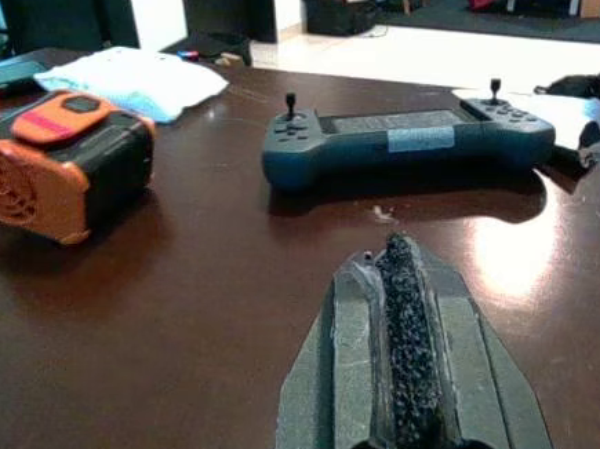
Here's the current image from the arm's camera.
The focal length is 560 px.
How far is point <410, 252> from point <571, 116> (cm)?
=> Around 39 cm
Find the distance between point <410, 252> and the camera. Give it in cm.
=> Around 10 cm
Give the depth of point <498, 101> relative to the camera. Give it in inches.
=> Around 17 in
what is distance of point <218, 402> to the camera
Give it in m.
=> Around 0.24 m
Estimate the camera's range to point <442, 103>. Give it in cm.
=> Around 53 cm
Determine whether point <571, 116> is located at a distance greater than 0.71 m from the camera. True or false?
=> False
